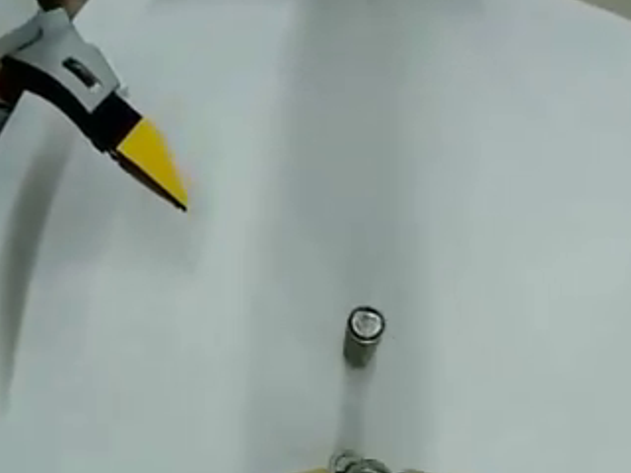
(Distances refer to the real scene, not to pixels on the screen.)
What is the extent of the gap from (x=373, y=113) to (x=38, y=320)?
26.1 cm

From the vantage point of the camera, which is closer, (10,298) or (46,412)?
(46,412)

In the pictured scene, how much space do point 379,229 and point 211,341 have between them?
0.371 feet

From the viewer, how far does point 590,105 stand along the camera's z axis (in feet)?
1.006

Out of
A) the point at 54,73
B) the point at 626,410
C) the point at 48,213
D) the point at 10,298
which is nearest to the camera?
the point at 54,73

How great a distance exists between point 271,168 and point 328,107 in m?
0.065

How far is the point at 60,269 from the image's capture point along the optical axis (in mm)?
231

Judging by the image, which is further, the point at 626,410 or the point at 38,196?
the point at 38,196

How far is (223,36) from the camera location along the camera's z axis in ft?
1.091

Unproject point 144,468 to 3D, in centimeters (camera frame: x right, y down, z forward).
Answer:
(-9.2, 11.4, 17.8)

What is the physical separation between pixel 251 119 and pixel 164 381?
17.9cm

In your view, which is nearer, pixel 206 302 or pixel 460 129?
pixel 206 302

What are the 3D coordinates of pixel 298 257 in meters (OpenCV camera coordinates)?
(-0.009, 0.011, 0.233)

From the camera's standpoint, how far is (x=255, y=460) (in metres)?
0.182

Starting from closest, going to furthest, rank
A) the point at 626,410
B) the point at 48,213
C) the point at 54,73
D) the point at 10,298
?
the point at 54,73 < the point at 626,410 < the point at 10,298 < the point at 48,213

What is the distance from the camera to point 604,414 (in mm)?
185

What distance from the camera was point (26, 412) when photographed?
18.9 centimetres

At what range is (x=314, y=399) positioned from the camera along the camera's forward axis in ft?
0.644

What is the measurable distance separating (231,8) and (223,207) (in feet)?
0.760

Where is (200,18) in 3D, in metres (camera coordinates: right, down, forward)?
(-0.113, -0.209, 0.350)

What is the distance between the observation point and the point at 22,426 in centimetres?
18.5

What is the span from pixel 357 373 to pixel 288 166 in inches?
5.27

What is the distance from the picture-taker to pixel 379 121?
0.282 m
